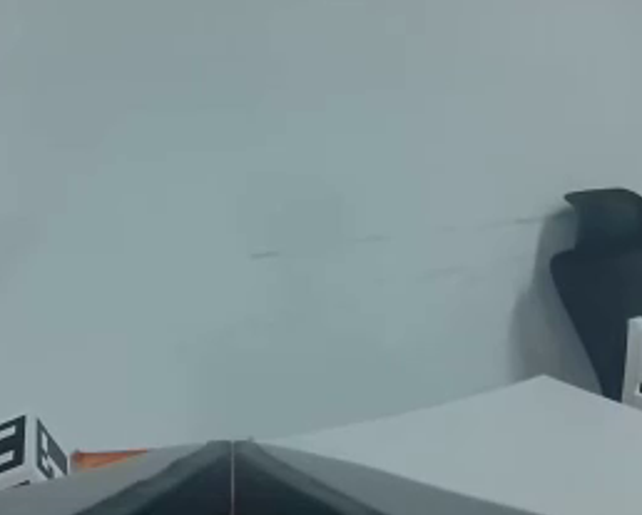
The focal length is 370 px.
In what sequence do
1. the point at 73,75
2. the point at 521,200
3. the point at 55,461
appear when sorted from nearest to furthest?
the point at 55,461
the point at 73,75
the point at 521,200

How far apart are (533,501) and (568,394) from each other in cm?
31.5

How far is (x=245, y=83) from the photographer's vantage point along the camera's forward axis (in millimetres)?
829

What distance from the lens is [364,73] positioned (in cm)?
91.0

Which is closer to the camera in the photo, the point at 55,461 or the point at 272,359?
the point at 55,461

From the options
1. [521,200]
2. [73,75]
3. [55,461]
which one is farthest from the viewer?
[521,200]

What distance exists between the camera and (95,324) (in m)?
0.735

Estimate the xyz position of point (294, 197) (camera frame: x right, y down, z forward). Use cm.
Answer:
(-5.8, -13.7, 85.6)

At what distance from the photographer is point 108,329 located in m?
0.742

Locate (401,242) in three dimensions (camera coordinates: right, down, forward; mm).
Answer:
(198, -36, 926)

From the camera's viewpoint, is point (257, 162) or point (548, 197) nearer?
point (257, 162)

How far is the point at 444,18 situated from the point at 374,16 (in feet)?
0.734

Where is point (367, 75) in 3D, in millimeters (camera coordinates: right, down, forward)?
(128, -459, 912)

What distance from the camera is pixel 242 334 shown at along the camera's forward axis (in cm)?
82.2

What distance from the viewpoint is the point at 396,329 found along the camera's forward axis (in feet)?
3.021

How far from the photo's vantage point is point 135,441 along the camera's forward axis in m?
0.754

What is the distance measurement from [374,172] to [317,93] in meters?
0.238

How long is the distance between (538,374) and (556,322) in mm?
159

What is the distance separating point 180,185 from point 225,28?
1.365 ft

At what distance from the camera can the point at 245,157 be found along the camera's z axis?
826 millimetres

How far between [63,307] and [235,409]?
46.2 cm

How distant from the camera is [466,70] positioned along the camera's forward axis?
39.12 inches

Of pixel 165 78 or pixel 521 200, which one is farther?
pixel 521 200
